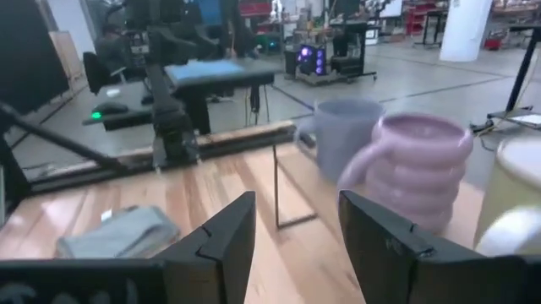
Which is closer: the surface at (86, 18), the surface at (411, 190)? the surface at (411, 190)
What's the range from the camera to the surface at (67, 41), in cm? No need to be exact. 414 cm
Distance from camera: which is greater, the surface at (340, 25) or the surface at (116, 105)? the surface at (340, 25)
